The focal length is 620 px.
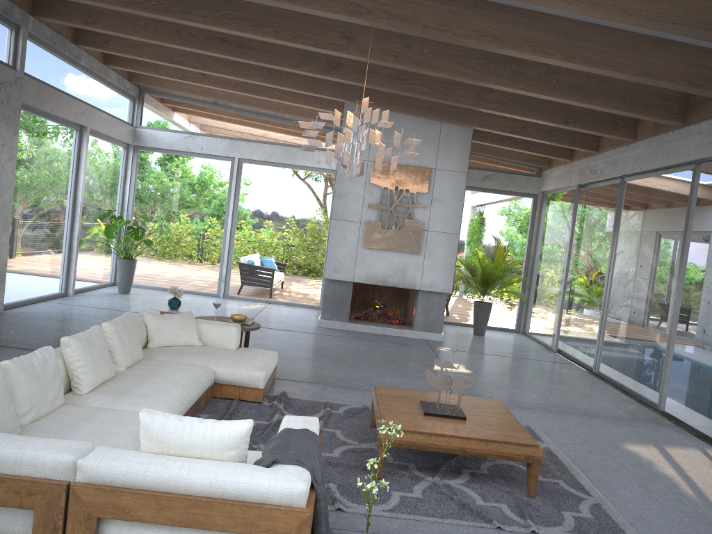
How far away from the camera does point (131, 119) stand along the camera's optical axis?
11.5 m

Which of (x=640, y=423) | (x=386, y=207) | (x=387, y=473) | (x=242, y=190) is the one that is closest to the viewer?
(x=387, y=473)

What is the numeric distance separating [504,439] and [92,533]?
2.49 metres

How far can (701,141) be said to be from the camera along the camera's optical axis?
6356 millimetres

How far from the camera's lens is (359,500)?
3.60 m

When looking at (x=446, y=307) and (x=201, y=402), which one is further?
(x=446, y=307)

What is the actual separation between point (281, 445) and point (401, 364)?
15.9 ft

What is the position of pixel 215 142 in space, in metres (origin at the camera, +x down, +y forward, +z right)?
(-2.34, 11.64, -2.66)

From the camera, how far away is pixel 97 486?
8.13 feet

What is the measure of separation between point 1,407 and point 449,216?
754 centimetres

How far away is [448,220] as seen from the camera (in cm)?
967

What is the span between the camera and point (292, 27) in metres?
6.59

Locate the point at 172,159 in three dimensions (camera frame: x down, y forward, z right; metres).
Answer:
(-2.04, 11.72, -3.48)

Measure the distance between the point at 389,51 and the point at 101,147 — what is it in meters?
6.11

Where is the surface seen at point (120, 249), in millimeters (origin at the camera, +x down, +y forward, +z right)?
(-307, 10675, -4075)

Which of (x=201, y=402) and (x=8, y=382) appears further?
(x=201, y=402)

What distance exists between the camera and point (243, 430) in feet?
8.78

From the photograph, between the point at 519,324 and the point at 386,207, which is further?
the point at 519,324

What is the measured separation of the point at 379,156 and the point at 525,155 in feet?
25.4

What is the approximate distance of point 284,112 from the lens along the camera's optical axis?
1111 centimetres

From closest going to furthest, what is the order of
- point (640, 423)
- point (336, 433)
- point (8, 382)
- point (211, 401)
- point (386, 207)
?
point (8, 382) < point (336, 433) < point (211, 401) < point (640, 423) < point (386, 207)

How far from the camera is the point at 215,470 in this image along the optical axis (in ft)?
8.32

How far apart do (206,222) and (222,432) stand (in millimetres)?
9537
